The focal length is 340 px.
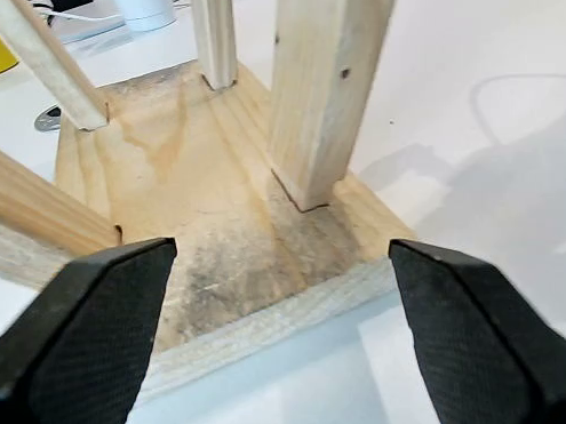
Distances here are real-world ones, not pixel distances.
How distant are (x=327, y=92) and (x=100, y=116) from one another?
16.9 centimetres

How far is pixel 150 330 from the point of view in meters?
0.084

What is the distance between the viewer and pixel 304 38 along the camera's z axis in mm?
105

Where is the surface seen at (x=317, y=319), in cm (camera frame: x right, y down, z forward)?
(1.3, 4.0, 12.8)

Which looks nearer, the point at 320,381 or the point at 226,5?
the point at 320,381

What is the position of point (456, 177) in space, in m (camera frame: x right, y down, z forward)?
(0.087, -0.017, 0.176)

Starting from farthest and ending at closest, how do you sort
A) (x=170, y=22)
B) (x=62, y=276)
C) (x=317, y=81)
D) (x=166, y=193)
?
(x=170, y=22)
(x=166, y=193)
(x=317, y=81)
(x=62, y=276)

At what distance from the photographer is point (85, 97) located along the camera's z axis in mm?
206

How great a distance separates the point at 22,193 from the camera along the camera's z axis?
10.1 centimetres

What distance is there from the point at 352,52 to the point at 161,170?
11.8 cm

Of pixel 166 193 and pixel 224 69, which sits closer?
pixel 166 193

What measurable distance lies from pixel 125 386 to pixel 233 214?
0.263ft

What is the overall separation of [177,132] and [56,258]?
0.121 m

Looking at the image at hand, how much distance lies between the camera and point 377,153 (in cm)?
20.0

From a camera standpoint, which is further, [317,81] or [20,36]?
[20,36]

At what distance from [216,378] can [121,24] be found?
1.819ft

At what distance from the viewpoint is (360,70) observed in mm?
103

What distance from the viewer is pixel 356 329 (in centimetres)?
12.4

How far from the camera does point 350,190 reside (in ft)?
0.461

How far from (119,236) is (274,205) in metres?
0.066

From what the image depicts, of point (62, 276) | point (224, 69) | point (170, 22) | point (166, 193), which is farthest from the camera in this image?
point (170, 22)

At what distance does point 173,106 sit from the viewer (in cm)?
22.9

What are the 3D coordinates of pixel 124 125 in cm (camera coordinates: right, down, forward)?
(-10.0, -5.4, 21.8)
